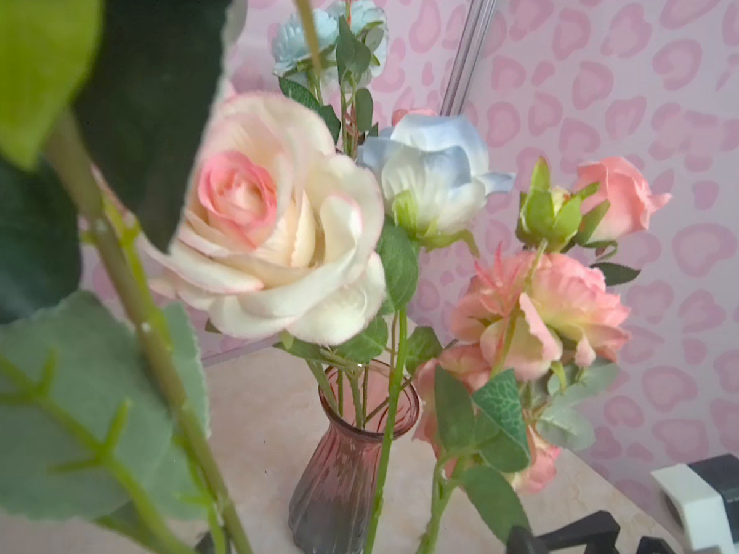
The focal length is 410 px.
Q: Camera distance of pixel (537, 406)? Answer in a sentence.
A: Pixel (537, 406) is at a depth of 0.185 m.
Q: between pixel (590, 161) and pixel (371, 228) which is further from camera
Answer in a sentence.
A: Between pixel (590, 161) and pixel (371, 228), the one lying at greater depth is pixel (590, 161).
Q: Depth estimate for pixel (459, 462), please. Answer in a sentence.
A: The range from the camera to pixel (459, 462) is 0.189 m.
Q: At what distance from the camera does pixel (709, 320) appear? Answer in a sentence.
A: The distance from the camera to pixel (709, 320) is 0.586 m.
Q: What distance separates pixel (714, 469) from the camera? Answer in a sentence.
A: Relative to the camera, pixel (714, 469) sits at a depth of 0.218 m.
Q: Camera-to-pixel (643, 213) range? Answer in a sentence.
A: The image puts pixel (643, 213) at a depth of 0.283 m.
